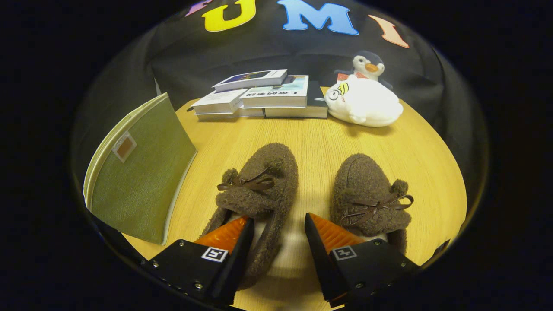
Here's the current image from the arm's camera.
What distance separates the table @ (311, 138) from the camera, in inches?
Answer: 11.1
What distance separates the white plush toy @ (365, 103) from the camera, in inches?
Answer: 9.3
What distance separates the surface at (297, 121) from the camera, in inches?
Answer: 12.8
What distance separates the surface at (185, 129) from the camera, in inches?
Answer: 15.3
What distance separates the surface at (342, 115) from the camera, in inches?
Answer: 11.2
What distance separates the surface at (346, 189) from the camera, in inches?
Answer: 5.6
